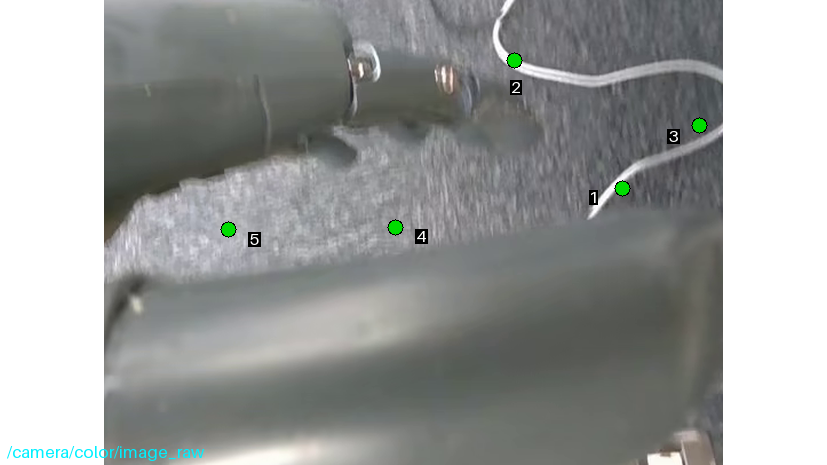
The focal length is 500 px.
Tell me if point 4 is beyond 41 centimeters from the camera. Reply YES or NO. YES
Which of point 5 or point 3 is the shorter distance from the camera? point 3
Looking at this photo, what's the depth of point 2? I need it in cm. 63.7
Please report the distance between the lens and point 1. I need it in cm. 57.9
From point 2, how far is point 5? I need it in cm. 44.6
